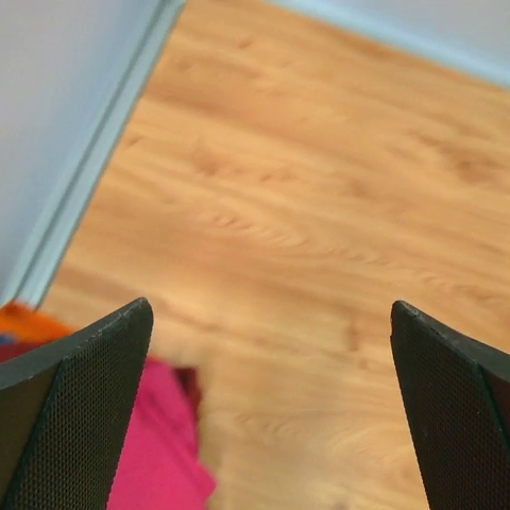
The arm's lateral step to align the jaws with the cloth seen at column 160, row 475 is 3.4 inches left.
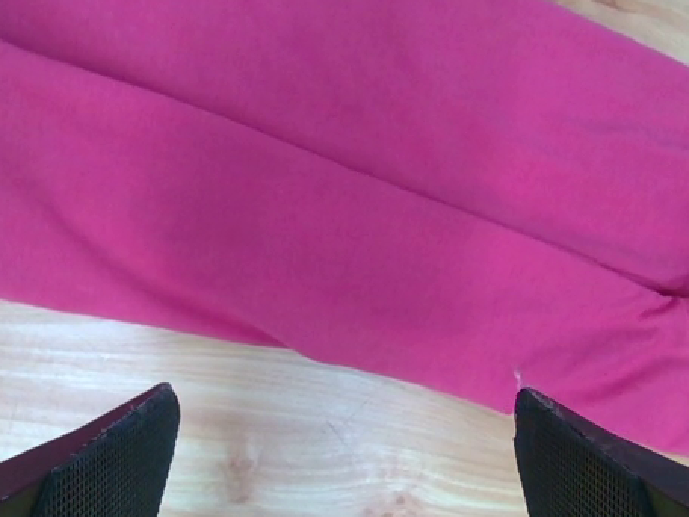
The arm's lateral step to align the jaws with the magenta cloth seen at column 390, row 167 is 0.8 inches right.
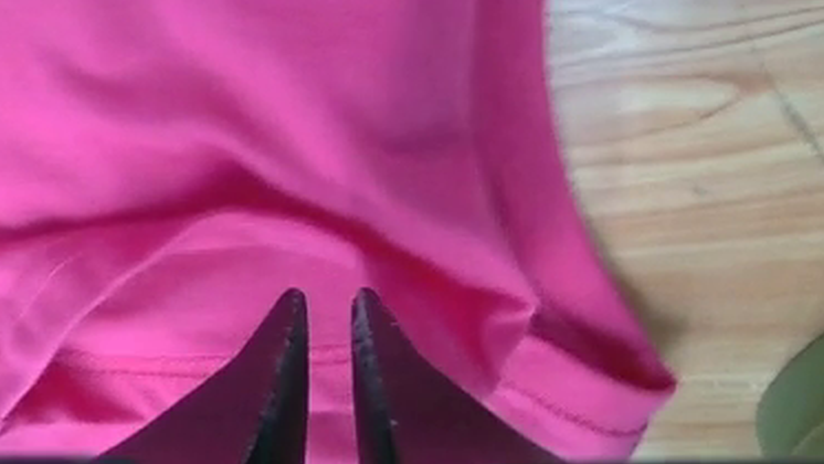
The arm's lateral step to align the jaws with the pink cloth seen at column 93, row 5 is 1.9 inches left.
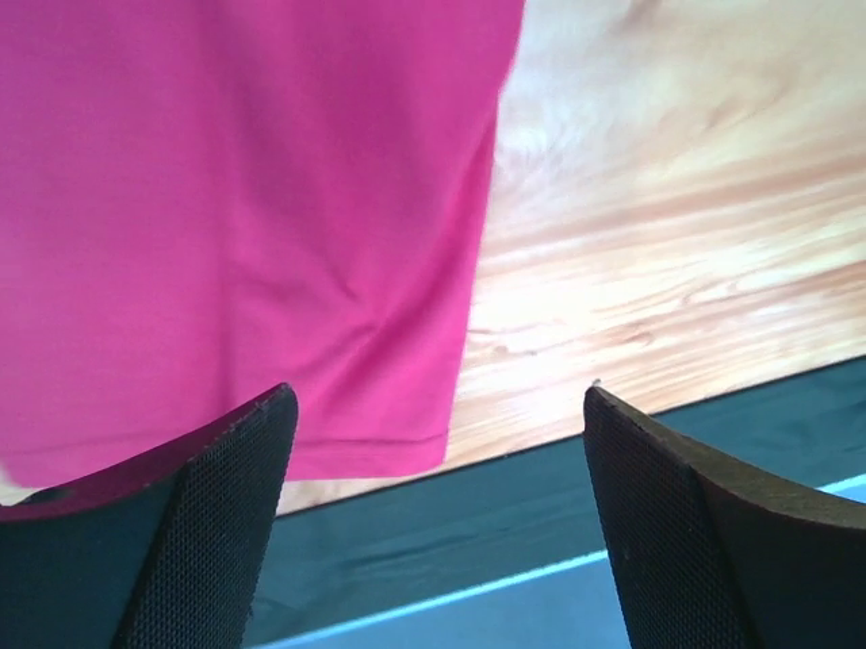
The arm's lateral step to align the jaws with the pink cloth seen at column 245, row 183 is 2.7 inches left.
